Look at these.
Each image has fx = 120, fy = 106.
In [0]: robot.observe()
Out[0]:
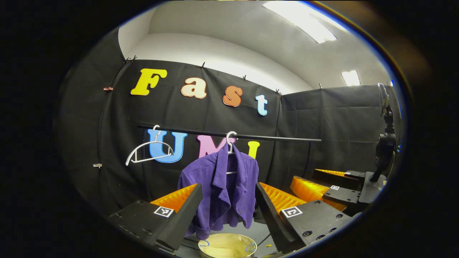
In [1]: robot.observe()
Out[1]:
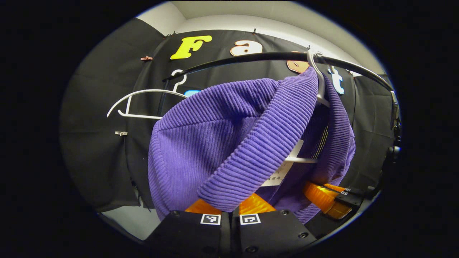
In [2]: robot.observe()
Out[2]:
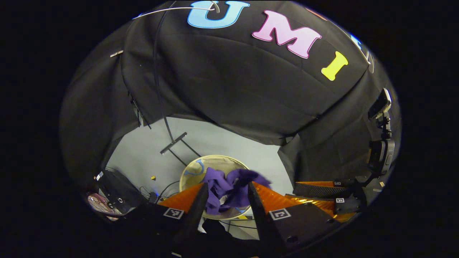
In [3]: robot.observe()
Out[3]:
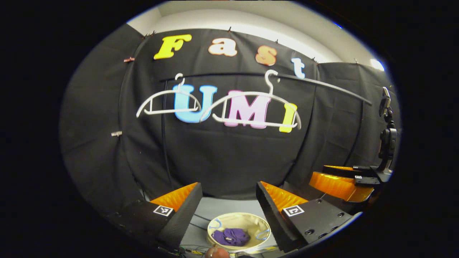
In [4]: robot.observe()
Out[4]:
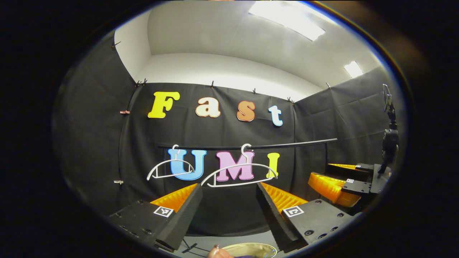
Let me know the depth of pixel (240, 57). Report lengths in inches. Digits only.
72.0
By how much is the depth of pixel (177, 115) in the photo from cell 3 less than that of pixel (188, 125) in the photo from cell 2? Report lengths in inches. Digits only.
9.5
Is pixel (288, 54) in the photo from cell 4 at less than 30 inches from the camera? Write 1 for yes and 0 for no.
0
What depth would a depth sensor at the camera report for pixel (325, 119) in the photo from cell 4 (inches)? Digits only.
30.8
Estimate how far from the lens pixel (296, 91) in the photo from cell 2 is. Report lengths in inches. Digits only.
20.5
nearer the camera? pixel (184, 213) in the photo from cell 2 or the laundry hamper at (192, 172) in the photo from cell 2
pixel (184, 213) in the photo from cell 2
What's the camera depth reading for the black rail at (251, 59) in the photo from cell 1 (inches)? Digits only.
6.5
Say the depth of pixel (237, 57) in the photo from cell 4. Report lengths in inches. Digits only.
71.5
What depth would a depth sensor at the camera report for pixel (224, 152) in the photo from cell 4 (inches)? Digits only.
36.5
